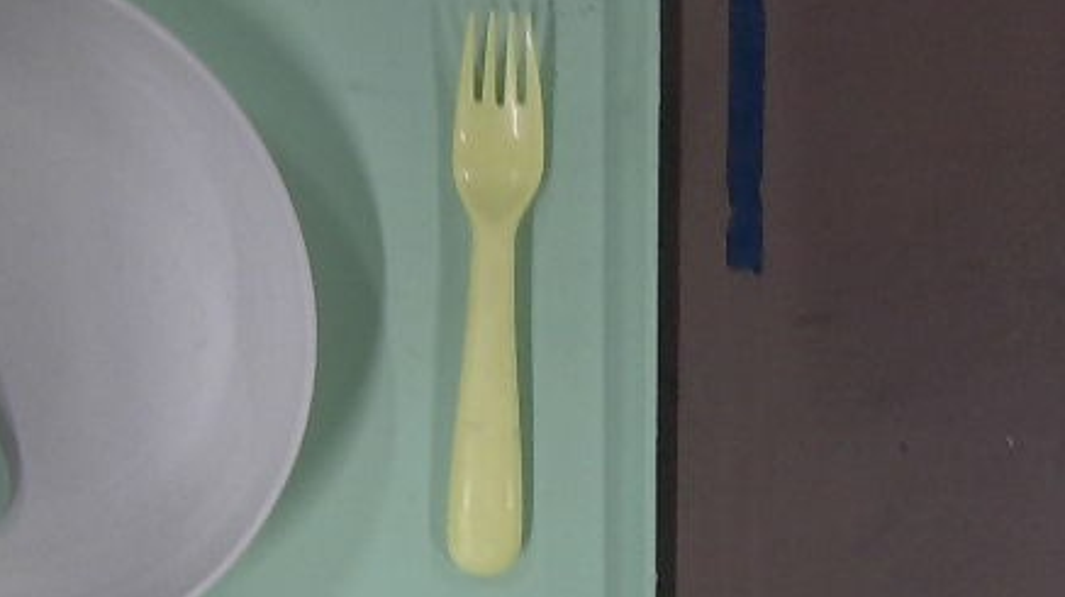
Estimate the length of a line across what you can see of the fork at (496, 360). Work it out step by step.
True span ≈ 16.0 cm
Endpoints: (495, 574), (499, 16)
Span in the image = √((499 - 495)² + (574 - 16)²) = 558 px
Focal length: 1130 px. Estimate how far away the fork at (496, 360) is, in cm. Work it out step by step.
Depth = focal length · true span / span in the image = 1130 · 16.0 / 558 = 32.4 cm
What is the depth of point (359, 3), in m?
0.313
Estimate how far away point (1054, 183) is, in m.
0.321
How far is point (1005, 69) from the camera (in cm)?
31.6
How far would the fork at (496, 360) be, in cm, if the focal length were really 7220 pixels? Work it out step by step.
Depth = focal length · true span / span in the image = 7220 · 16.0 / 558 = 207.0 cm
